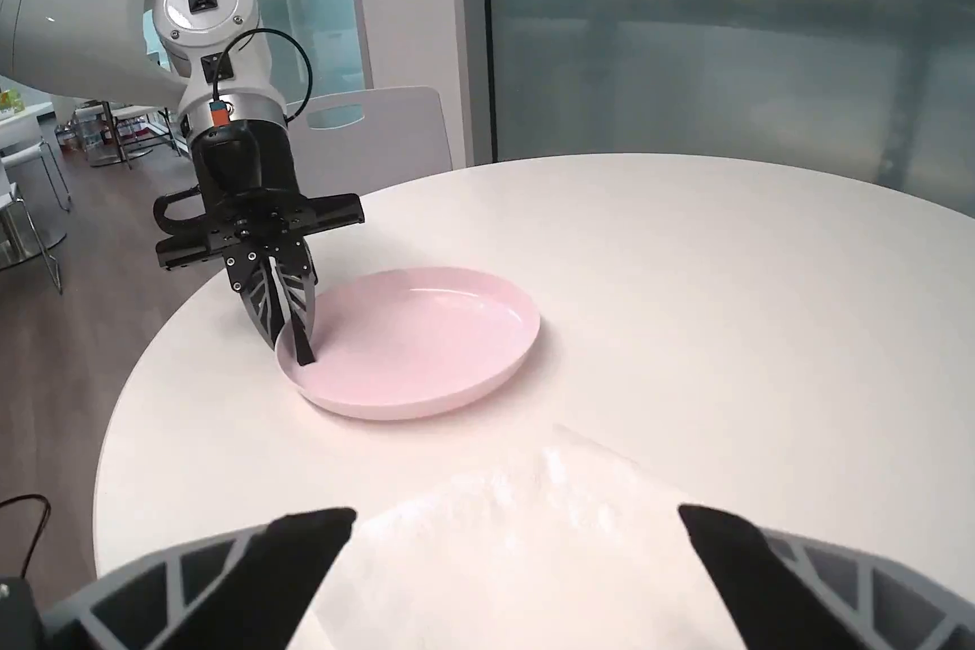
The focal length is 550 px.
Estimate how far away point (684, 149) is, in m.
1.030
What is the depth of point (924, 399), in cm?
33.3
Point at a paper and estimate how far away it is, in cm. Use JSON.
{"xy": [531, 627], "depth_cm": 22.3}
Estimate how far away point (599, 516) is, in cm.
27.0
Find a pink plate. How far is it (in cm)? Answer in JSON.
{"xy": [415, 342], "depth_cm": 40.8}
